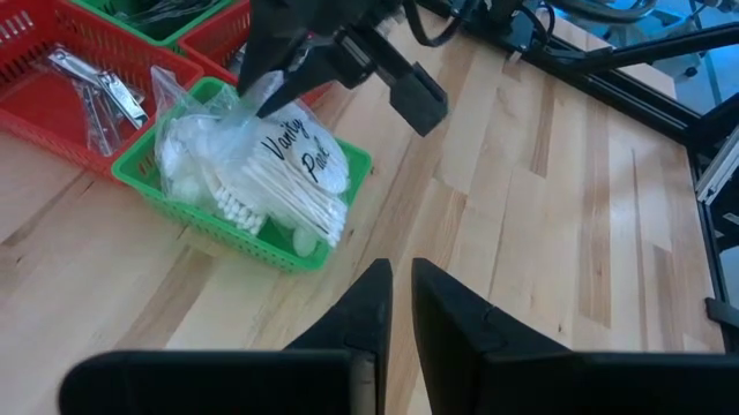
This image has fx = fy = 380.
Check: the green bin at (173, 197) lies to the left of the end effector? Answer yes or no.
yes
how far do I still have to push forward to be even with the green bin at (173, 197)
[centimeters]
approx. 13.3 centimeters
